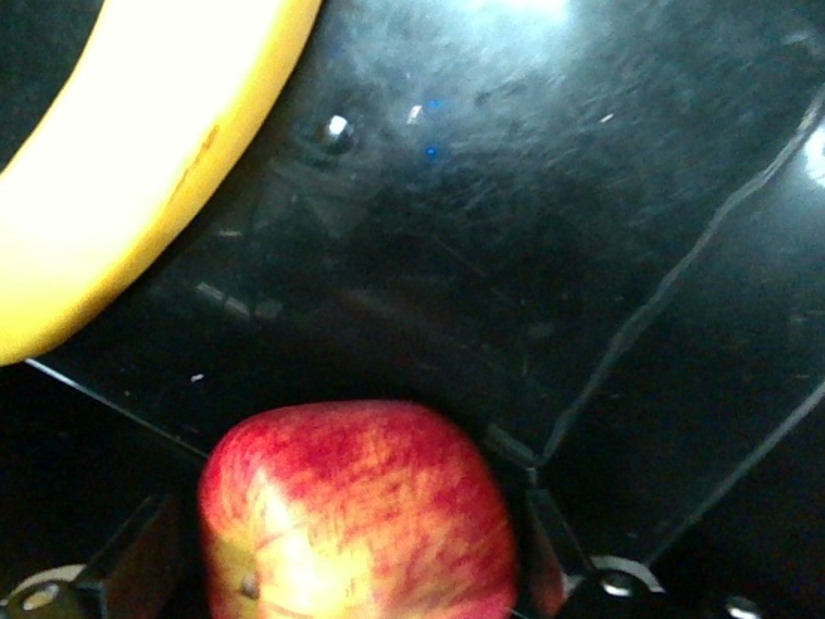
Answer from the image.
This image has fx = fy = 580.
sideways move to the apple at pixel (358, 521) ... right by 0.4 cm
